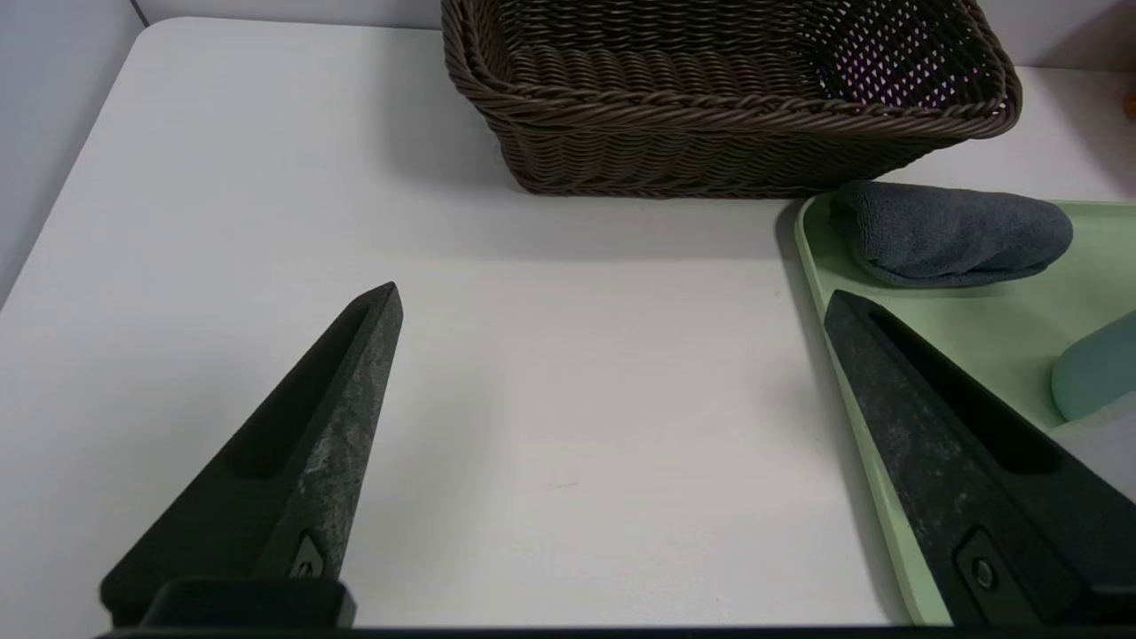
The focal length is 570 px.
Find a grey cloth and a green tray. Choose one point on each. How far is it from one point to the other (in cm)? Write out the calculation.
Grey cloth: at (933, 236), depth ~ 31.3 cm
Green tray: at (1007, 325), depth ~ 34.1 cm
Offset in the image plane ~ 8.0 cm
Depth offset = 34.1 - 31.3 = 2.8 cm
Straight-line distance = sqrt(offset in the image plane**2 + depth offset**2) = sqrt(8.0**2 + 2.8**2) = 8.5 cm
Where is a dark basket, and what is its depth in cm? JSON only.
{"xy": [652, 98], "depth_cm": 26.2}
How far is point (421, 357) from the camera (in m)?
0.294
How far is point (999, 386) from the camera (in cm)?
31.8
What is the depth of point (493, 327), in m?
0.308
